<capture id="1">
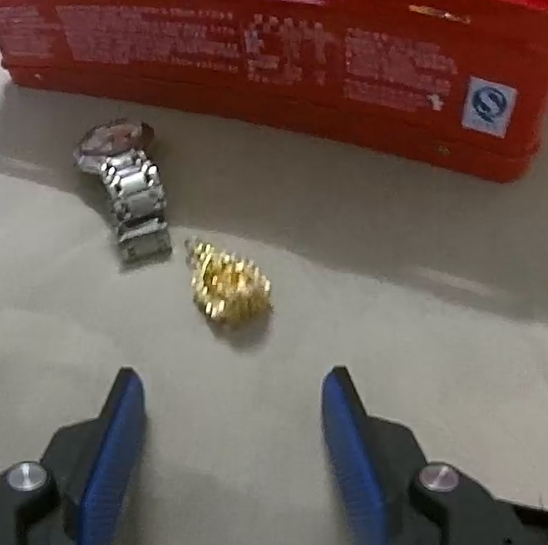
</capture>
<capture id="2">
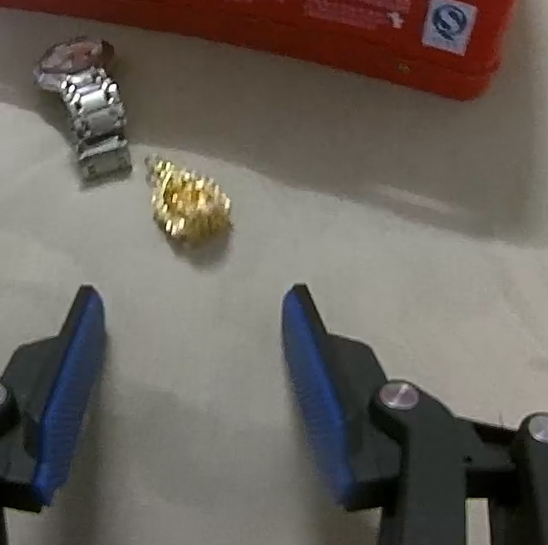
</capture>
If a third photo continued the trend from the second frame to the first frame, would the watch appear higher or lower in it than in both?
lower
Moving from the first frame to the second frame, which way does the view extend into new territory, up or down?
down
